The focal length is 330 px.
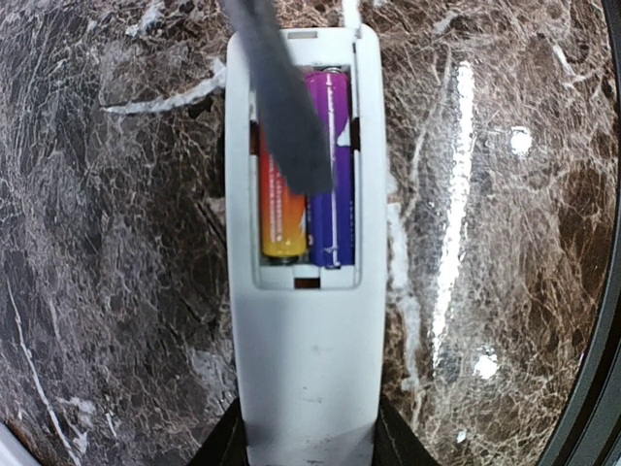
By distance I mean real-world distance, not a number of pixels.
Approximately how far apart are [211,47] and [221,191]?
0.154 feet

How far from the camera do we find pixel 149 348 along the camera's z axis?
4.07 inches

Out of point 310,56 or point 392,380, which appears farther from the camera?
point 392,380

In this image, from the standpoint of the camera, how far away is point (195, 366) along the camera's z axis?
101mm

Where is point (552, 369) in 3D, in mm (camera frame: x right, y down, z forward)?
(85, 46, 85)

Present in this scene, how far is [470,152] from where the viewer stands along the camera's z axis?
8.4 cm

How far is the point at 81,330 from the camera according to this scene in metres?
0.108

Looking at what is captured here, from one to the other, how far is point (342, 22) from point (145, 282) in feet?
0.337

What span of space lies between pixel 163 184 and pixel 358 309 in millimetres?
69

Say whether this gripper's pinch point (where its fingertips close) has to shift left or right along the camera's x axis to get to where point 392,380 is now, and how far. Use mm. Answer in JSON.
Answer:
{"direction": "right", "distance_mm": 25}

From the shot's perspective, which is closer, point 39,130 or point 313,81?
point 313,81

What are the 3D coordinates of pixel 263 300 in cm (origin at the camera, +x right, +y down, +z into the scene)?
(-0.9, 1.5, 7.3)

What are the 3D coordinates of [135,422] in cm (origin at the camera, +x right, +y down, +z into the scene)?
(-6.8, 7.7, 10.9)

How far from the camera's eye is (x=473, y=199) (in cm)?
8.5

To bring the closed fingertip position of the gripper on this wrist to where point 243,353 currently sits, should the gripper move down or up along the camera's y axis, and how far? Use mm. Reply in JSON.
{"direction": "up", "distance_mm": 26}

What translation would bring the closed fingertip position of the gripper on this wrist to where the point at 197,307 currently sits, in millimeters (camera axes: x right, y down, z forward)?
(-35, -31, 7)

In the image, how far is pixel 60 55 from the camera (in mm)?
100

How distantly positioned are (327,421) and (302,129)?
0.070 metres

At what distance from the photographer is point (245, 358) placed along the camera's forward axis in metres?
0.075

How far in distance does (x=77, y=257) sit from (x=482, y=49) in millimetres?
155

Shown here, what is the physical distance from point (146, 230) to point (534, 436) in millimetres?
157

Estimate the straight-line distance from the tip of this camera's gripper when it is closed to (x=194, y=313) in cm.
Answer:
4.7

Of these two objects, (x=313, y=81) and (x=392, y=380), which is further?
(x=392, y=380)

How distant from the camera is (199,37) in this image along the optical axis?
91 mm

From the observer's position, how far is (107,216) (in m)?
0.101
